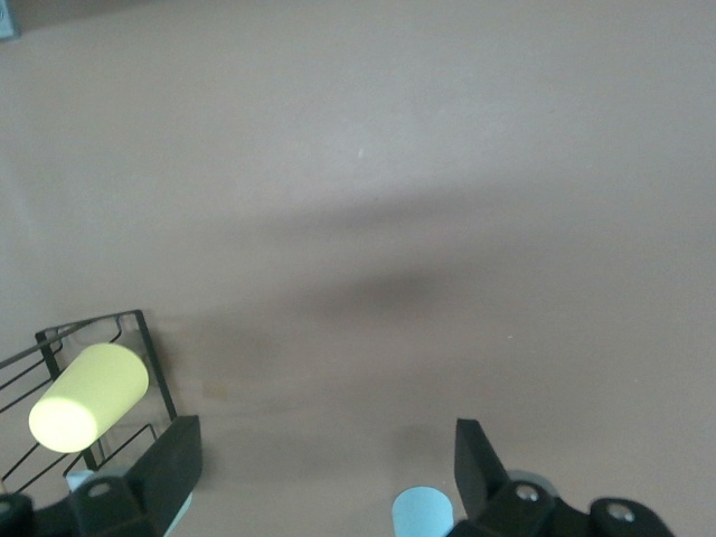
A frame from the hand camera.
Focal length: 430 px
> How far in front of the end effector tip, along its axis, is the yellow cup (centimeters)? Roughly is fine. Just the number.
23
> sideways offset the yellow cup vs gripper
[centimeters] Roughly is fine. Just the number. Count right as positive.
-22
